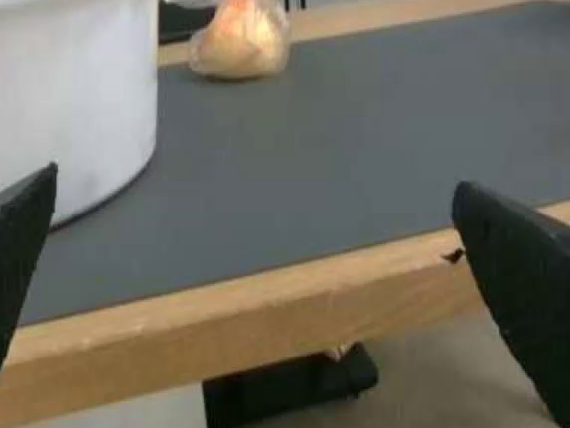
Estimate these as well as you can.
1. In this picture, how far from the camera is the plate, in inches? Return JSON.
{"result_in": null}
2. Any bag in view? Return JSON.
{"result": true}
